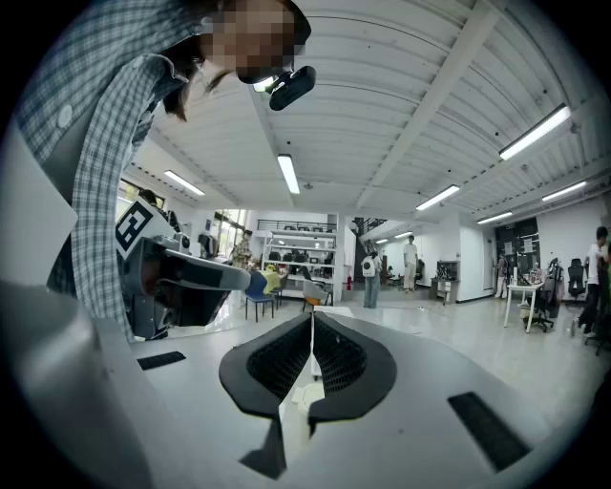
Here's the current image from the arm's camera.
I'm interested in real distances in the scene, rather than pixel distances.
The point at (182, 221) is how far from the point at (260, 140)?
4.2 metres
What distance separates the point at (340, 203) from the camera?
4.4 metres
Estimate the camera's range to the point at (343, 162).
2.4 metres
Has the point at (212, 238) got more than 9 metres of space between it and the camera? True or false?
false
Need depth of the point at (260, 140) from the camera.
1.9 metres
